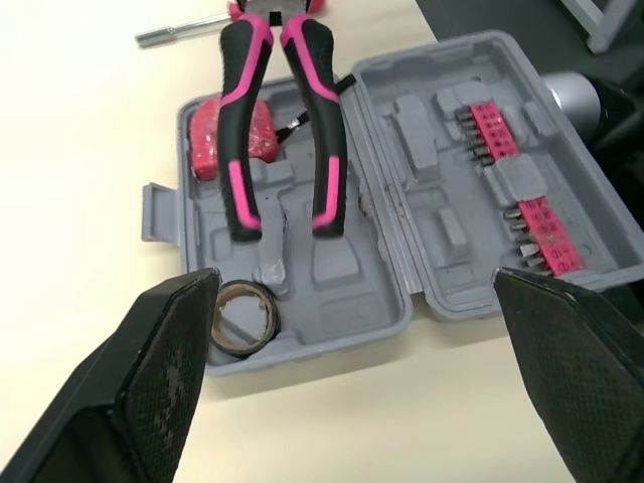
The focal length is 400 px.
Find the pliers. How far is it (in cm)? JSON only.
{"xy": [247, 39], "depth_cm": 16.1}
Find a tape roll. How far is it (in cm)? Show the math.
Pixel: (235, 289)
Endpoints: (242, 357), (252, 282)
Span in the image = √((252 − 242)² + (357 − 282)²) = 76 px
Physical span ≈ 4.0 cm
Depth = focal length × physical span ÷ span in the image = 400 × 4.0 ÷ 76 = 21.1 cm
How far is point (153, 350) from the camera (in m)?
0.063
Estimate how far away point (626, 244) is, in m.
0.205
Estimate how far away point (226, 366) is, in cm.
19.5
